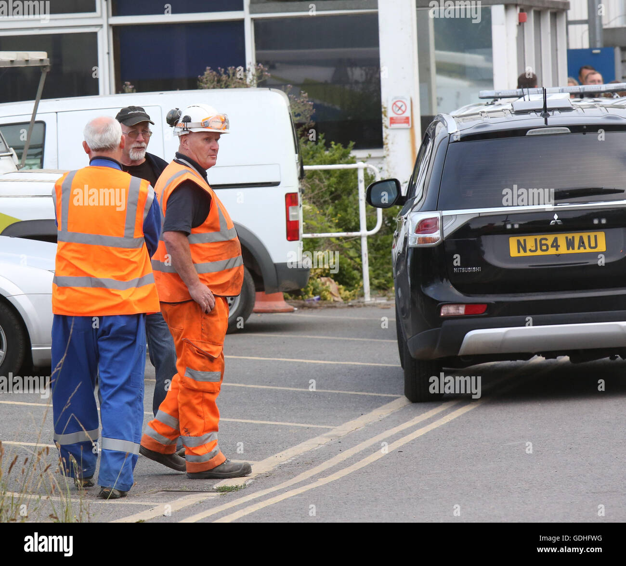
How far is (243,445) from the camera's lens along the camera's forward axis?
6789 millimetres

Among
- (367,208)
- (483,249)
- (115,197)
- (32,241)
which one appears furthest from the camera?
(367,208)

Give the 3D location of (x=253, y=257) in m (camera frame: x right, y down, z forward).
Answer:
(-0.61, -0.26, 11.31)

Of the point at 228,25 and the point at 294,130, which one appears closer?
the point at 294,130

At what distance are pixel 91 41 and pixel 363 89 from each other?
4.70 metres

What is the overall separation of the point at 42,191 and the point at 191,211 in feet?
14.8

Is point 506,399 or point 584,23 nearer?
point 506,399

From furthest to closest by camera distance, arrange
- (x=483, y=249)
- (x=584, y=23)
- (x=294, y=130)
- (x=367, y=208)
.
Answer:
(x=584, y=23) → (x=367, y=208) → (x=294, y=130) → (x=483, y=249)

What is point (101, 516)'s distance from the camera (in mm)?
5102

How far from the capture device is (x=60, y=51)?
61.0ft

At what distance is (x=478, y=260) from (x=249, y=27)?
1212cm

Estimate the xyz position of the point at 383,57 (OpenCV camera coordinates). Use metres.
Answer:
(1.06, -3.39, 16.50)

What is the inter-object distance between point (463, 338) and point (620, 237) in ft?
3.87

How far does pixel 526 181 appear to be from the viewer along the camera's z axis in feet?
23.2

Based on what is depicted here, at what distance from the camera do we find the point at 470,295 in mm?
7027

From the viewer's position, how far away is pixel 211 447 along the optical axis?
588 cm

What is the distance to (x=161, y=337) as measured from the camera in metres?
6.64

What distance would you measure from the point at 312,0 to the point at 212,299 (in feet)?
43.4

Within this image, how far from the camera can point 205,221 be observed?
581 centimetres

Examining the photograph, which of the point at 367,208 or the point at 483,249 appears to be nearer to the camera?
the point at 483,249

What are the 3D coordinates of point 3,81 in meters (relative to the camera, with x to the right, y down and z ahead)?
(-5.06, -3.30, 17.98)

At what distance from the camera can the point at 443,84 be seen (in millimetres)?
17578

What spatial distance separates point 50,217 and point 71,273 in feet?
14.2
